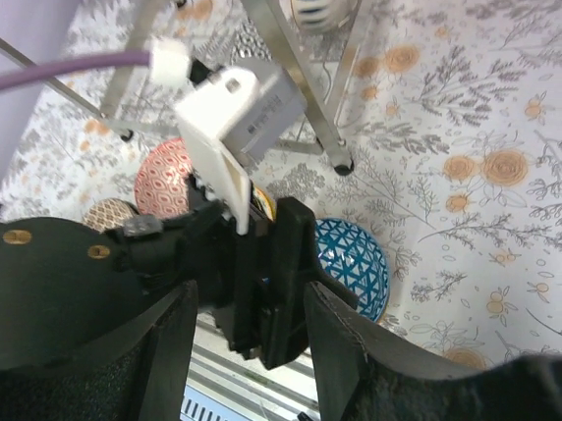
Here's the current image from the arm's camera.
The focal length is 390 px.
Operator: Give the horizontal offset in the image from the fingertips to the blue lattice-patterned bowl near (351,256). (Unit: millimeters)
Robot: Right: 84 millimeters.
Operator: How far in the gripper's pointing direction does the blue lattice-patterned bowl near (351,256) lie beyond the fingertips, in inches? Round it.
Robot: Approximately 4 inches.
